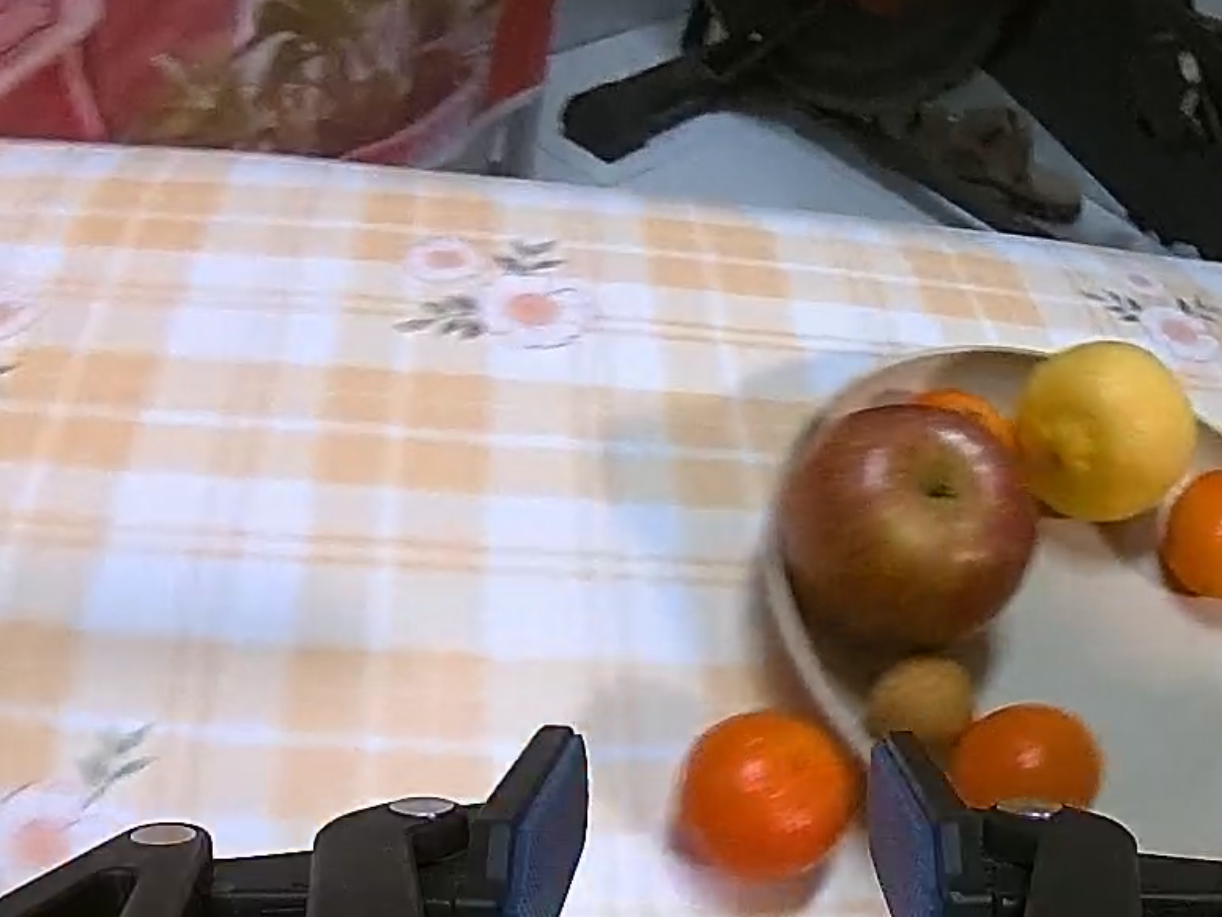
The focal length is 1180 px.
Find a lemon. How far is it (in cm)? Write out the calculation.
Position in the image: (1107, 430)
Endpoints: (1075, 347), (1131, 516)
Apparent size = sqrt((1131 - 1075)**2 + (516 - 347)**2) = 178 px
Physical size ~ 5.4 cm
Depth = focal length * physical size / apparent size = 1180 * 5.4 / 178 = 35.8 cm
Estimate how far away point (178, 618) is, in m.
0.275
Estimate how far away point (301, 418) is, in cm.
33.1
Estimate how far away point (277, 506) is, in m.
0.308
